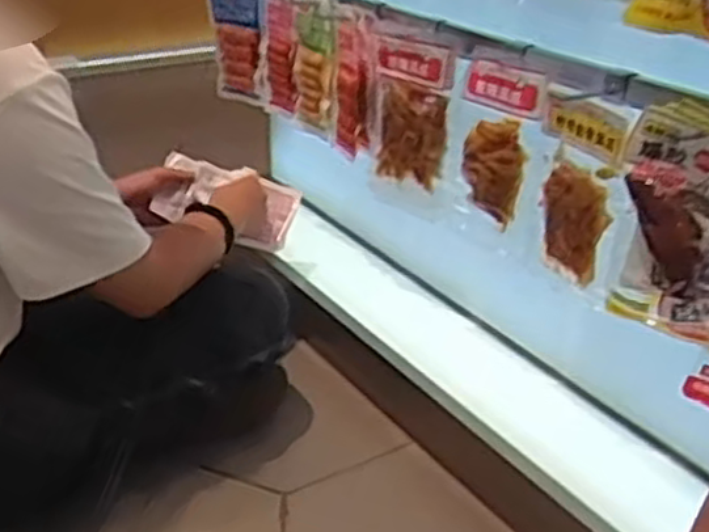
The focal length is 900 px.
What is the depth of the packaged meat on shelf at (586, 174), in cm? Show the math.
Opposite edges: (595, 96), (559, 273)
Physical size ~ 20.3 cm
Size in pixels = sqrt((595 - 559)**2 + (273 - 96)**2) = 181 px
Distance = focal length * physical size / size in pixels = 900 * 20.3 / 181 = 100.9 cm
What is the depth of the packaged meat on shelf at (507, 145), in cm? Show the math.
Opposite edges: (508, 62), (480, 224)
Physical size ~ 20.6 cm
Size in pixels = sqrt((508 - 480)**2 + (224 - 62)**2) = 164 px
Distance = focal length * physical size / size in pixels = 900 * 20.6 / 164 = 113.0 cm
